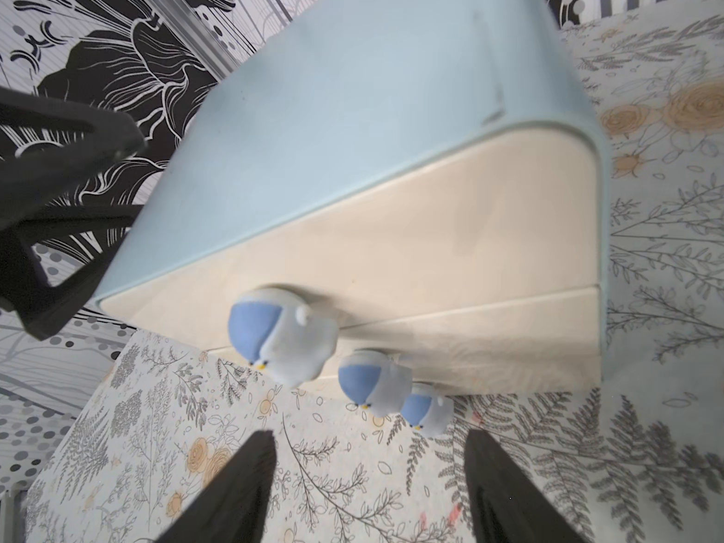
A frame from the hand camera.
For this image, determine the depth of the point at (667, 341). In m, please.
The camera is 0.148 m from the point at (667, 341).

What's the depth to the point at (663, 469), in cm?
The point at (663, 469) sits about 13.1 cm away.

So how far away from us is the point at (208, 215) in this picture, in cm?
Depth: 9.6 cm.

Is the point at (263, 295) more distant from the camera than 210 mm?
no

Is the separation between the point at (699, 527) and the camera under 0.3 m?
yes

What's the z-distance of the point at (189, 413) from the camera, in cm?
Its depth is about 33.5 cm.

